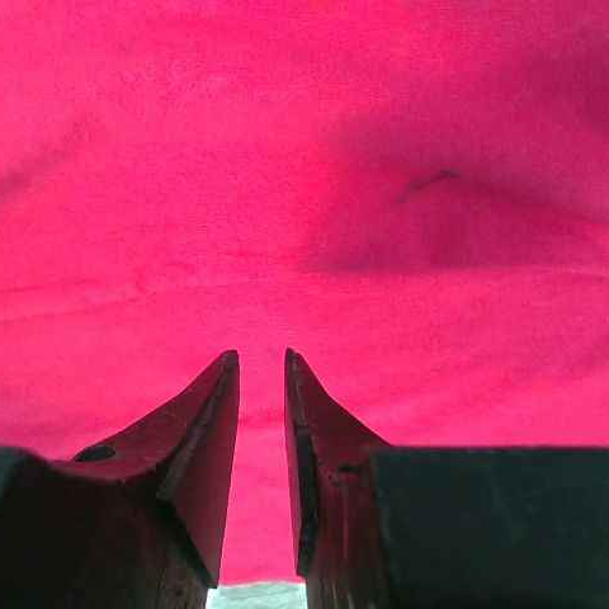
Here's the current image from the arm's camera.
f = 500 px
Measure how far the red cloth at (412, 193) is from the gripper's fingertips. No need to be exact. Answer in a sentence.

The distance from the fingertips to the red cloth is 7 centimeters.

